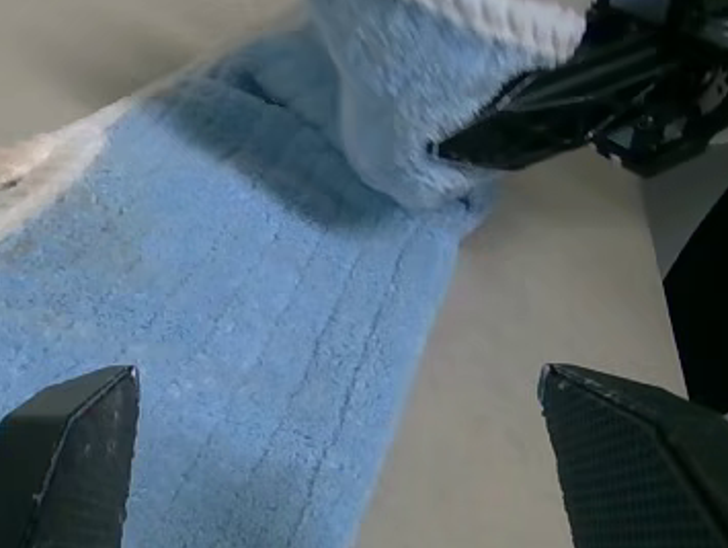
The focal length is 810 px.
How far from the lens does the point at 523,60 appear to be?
20.3 cm

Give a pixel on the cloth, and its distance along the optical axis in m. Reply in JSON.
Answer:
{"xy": [191, 378], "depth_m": 0.166}

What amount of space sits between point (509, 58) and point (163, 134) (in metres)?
0.094

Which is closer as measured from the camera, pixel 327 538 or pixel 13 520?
pixel 13 520

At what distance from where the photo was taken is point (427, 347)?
232mm

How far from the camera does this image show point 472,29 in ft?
0.631

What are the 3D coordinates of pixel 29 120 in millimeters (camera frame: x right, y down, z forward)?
(-93, -43, 219)

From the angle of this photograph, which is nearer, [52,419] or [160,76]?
[52,419]

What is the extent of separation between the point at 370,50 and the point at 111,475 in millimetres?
136

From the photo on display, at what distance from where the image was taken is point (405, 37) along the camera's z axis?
19.4cm

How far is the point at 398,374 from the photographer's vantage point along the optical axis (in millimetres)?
206

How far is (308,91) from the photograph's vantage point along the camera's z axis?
25.3cm

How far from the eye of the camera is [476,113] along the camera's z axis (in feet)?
0.686

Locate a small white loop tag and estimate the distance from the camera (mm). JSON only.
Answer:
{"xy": [9, 163], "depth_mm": 190}

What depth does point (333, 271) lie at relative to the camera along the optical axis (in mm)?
220

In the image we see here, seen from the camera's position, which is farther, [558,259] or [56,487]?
[558,259]

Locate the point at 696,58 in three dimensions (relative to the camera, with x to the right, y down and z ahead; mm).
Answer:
(84, -55, 221)

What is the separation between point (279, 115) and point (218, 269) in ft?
0.251

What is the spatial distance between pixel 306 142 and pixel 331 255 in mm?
47
